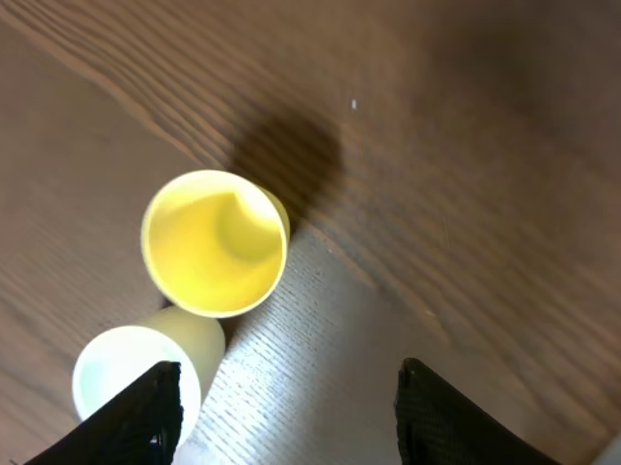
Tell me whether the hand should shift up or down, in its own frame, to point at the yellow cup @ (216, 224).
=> Down.
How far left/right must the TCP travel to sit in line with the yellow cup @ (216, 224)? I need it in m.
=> 0.043 metres to the left.
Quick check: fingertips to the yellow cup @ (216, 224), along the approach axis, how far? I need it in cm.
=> 19.9 centimetres.
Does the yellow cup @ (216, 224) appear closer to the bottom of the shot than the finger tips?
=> No.
